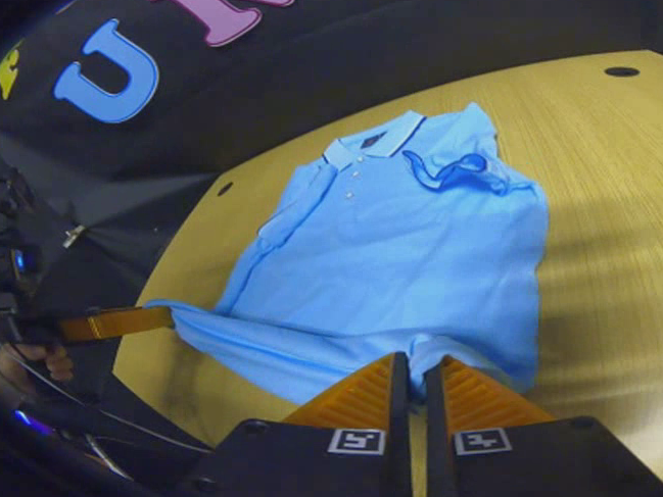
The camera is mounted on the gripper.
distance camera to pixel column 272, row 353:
0.26 m
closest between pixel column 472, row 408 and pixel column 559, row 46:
pixel column 472, row 408
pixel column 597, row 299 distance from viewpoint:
0.14 m
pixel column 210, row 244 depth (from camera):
0.58 m
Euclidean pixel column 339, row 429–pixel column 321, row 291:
0.23 m
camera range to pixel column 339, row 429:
0.07 m
